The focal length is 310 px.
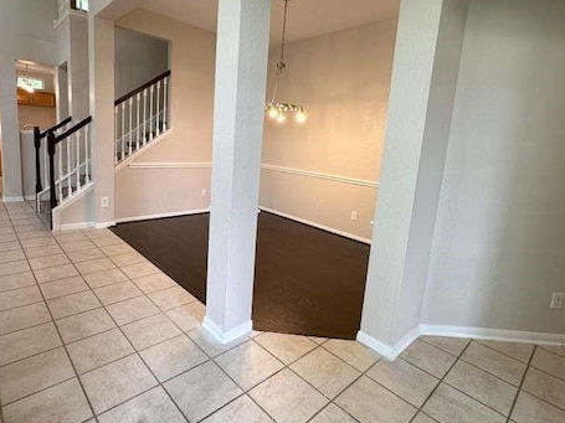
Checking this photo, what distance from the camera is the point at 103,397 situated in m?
1.64

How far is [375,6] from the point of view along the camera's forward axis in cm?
346

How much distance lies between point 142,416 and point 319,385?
37.4 inches

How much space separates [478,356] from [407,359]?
51cm

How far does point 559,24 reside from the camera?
6.62ft

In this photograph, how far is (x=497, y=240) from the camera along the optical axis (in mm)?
2349

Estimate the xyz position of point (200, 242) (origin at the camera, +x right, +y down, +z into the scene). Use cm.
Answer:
(-105, 37, 393)

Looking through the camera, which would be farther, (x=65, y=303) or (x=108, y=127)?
(x=108, y=127)

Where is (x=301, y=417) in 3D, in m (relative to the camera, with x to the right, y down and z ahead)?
(0.08, 1.02, 1.67)

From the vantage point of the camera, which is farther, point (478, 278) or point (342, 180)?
point (342, 180)

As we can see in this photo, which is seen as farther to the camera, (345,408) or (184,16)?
(184,16)

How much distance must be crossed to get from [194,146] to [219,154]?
10.9ft

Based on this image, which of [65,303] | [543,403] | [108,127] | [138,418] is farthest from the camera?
[108,127]

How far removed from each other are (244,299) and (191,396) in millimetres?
654

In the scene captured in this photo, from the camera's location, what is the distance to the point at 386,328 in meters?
2.18

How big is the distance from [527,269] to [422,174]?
1.17 metres

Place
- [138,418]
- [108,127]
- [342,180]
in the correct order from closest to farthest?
[138,418] → [108,127] → [342,180]

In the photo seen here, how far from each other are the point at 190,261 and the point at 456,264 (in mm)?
2455

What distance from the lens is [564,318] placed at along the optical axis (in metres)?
2.49

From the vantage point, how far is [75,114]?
4342mm

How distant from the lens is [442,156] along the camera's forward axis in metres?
2.16

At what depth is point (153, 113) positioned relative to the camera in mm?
4609

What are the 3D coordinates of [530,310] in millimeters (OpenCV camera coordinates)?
(1781, 699, 2480)
